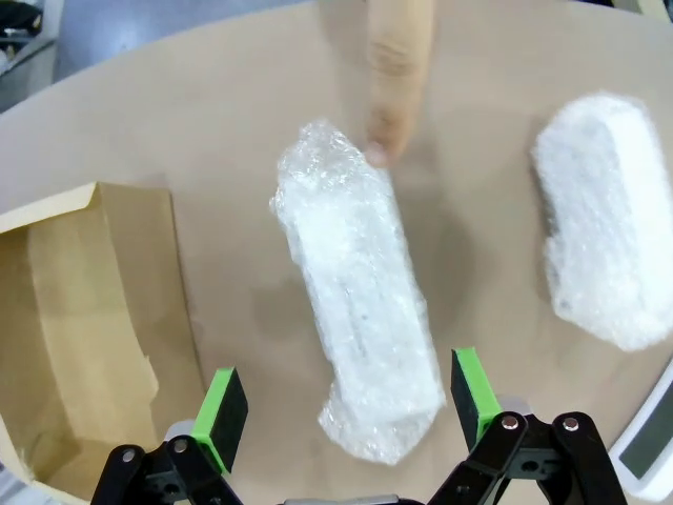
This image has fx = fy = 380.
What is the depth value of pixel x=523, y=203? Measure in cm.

25.5 centimeters

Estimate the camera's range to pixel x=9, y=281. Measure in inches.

10.4 inches

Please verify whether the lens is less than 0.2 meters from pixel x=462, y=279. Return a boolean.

false

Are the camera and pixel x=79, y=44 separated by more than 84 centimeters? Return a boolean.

true

